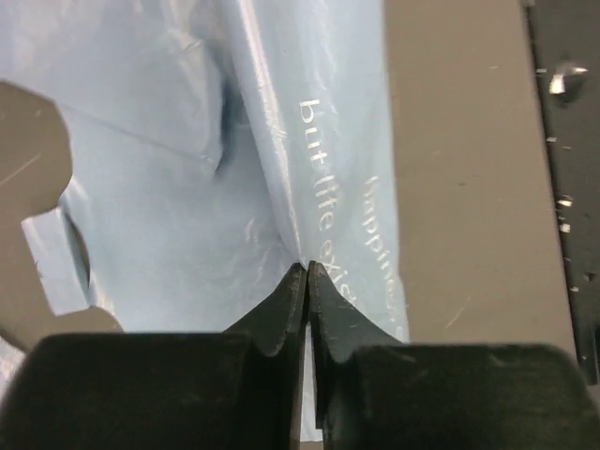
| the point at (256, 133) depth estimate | 180 mm |
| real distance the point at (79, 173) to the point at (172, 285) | 82 mm |
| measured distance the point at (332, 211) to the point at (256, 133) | 55 mm |
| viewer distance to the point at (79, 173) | 202 mm |
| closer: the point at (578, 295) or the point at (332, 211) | the point at (332, 211) |
